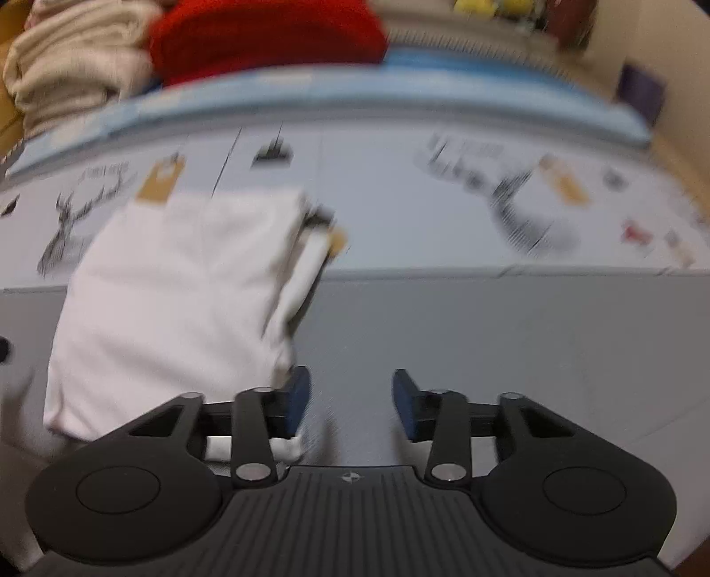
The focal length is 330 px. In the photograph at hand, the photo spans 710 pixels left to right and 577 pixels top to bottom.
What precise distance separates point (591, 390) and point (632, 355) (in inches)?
3.24

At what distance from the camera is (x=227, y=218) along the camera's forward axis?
0.28 meters

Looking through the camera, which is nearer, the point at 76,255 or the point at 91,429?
the point at 91,429

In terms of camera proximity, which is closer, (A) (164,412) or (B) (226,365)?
(A) (164,412)

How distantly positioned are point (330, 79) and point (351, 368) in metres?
0.58

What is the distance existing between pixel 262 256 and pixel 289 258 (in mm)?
41

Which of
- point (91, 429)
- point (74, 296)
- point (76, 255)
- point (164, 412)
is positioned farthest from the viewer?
point (76, 255)

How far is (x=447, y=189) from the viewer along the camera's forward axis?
1.243ft

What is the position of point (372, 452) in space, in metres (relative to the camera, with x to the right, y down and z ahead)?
(0.014, 0.105, 0.208)

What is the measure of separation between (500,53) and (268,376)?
1366mm

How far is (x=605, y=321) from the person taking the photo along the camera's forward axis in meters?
0.27

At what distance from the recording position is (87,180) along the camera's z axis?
0.41 metres

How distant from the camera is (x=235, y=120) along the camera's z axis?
0.50 m

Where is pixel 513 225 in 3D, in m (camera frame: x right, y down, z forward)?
(0.186, -0.083, 0.345)

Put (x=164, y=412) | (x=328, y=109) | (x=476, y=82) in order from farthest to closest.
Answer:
(x=476, y=82) > (x=328, y=109) > (x=164, y=412)

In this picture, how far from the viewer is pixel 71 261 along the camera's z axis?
0.995 ft

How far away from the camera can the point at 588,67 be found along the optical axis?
883 millimetres

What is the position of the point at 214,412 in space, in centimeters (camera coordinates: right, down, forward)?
(-4.0, 3.3, 8.7)

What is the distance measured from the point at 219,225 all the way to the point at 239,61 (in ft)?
1.97

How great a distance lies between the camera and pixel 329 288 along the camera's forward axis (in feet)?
0.94

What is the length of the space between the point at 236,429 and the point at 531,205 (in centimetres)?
42.3

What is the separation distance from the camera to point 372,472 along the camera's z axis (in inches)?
2.30

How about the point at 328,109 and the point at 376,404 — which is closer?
the point at 376,404
